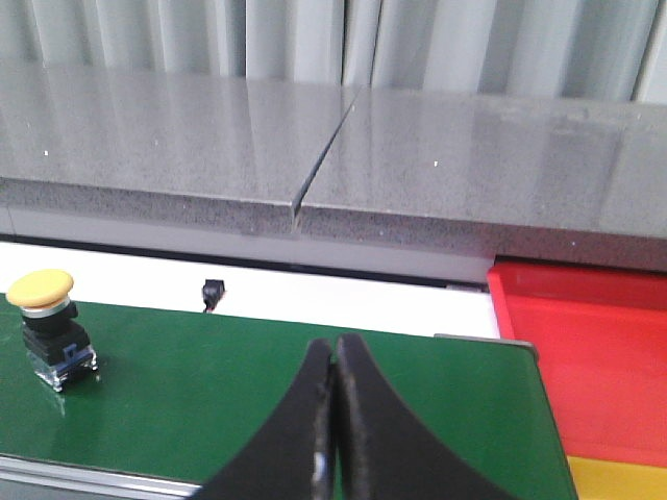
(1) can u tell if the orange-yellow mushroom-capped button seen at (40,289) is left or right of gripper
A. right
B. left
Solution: B.
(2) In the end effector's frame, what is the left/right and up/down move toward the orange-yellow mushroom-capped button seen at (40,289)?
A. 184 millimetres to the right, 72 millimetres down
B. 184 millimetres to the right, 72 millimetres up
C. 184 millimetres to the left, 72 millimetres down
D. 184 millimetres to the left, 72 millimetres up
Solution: C.
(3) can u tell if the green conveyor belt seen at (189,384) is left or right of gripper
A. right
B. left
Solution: B.
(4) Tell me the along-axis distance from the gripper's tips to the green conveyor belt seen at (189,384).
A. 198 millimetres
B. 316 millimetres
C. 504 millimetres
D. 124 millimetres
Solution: A.
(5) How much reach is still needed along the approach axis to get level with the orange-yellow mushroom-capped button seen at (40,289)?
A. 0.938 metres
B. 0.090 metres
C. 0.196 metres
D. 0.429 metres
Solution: C.
